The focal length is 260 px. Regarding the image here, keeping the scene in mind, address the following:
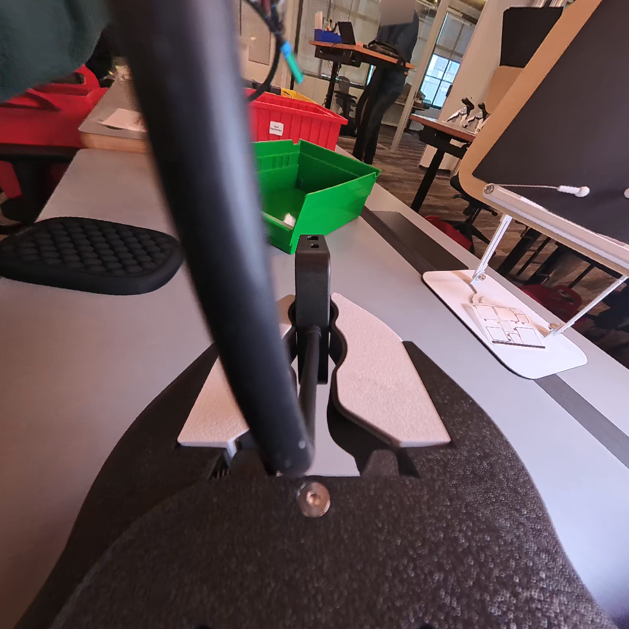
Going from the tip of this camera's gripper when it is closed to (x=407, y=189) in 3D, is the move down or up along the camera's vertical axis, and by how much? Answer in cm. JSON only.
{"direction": "up", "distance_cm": 171.2}

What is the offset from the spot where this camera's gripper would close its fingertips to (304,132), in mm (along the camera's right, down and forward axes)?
(-29, -552, 668)

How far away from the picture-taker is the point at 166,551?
0.141 feet

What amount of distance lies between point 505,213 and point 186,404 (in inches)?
17.70

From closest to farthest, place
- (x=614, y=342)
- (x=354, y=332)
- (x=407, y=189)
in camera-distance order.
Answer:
(x=354, y=332), (x=614, y=342), (x=407, y=189)

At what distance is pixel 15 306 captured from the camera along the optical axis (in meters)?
0.261

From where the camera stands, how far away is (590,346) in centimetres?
41.4

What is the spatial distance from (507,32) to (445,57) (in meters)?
4.769

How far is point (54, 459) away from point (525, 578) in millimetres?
260

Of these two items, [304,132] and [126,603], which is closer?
[126,603]

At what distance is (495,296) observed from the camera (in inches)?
17.82

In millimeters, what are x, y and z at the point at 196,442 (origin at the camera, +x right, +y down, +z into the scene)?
(-28, 31, 63)

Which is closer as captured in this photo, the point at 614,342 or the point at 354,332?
the point at 354,332

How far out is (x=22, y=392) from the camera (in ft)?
0.678

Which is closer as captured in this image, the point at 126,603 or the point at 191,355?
the point at 126,603

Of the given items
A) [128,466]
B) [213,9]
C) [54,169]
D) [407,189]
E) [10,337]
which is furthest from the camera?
[407,189]

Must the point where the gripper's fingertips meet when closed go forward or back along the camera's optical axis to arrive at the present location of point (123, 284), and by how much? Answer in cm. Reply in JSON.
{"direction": "forward", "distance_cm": 14.8}

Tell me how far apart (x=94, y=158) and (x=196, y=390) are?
72.1 cm

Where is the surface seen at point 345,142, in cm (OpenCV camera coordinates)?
(47.6, -266.8, 410.5)

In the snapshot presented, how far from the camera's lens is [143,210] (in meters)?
0.437

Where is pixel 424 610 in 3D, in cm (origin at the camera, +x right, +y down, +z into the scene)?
(1.6, 4.2, 3.8)

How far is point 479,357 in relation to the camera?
0.344m

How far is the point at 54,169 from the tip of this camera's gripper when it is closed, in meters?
1.014

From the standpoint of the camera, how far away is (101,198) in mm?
438

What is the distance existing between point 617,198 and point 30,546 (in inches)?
21.62

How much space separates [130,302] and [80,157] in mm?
474

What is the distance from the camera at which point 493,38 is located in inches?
146.83
